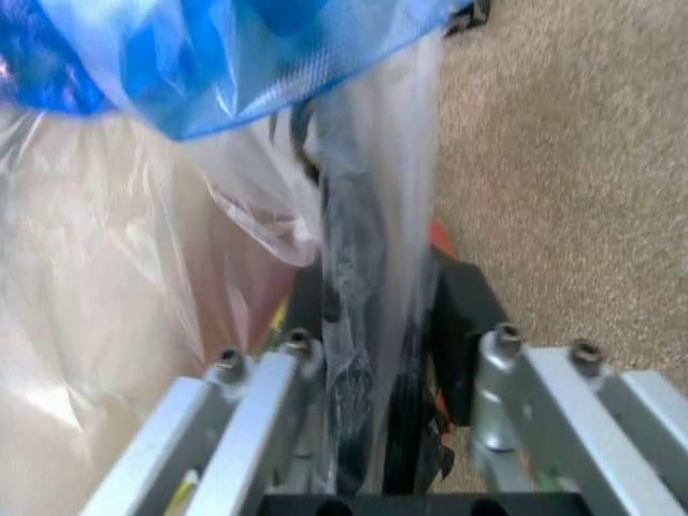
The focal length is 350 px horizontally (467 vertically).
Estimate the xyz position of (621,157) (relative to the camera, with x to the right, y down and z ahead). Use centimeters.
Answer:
(22.5, -6.1, 27.5)

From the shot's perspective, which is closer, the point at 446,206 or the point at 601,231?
the point at 601,231

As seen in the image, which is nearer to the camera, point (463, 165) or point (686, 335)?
point (686, 335)

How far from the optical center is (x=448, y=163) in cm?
34.8

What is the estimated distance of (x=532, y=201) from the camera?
0.304 m

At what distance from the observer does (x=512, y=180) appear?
31.5cm

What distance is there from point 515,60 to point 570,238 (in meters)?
0.138

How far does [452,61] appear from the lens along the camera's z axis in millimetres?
365

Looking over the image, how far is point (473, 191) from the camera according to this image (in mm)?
332

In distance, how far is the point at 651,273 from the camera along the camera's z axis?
25.5 centimetres

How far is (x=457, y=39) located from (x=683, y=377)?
0.290 m

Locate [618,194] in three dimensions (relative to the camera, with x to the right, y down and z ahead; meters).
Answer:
(0.220, -0.039, 0.273)

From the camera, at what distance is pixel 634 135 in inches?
10.75

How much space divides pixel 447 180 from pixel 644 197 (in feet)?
0.500

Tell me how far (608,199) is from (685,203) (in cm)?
4.4

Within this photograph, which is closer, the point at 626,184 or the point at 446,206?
the point at 626,184

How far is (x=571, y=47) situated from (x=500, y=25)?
0.068 meters

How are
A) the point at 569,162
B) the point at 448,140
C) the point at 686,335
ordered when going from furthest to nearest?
the point at 448,140
the point at 569,162
the point at 686,335

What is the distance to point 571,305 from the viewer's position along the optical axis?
277mm

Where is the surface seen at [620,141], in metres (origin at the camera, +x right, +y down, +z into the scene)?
(0.226, -0.071, 0.277)

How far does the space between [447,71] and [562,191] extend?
14.8cm

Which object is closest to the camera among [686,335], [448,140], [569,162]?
[686,335]

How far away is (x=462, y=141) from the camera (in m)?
0.345
